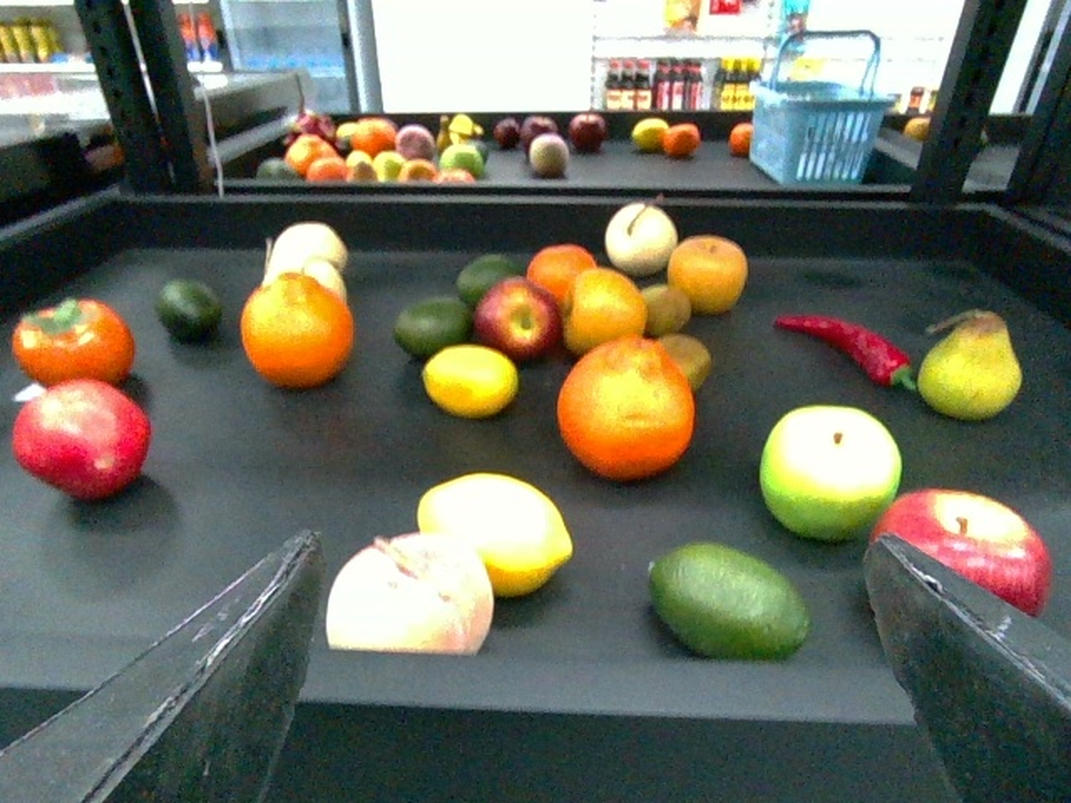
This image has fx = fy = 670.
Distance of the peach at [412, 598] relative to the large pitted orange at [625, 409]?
about 210 millimeters

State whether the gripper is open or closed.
The gripper is open.

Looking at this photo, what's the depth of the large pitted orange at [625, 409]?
about 457 millimeters

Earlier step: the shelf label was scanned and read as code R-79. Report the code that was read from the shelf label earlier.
The shelf label code was R-79.

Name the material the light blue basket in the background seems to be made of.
Plastic

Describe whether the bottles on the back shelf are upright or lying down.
Standing upright

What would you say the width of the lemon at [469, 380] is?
about 83 millimeters

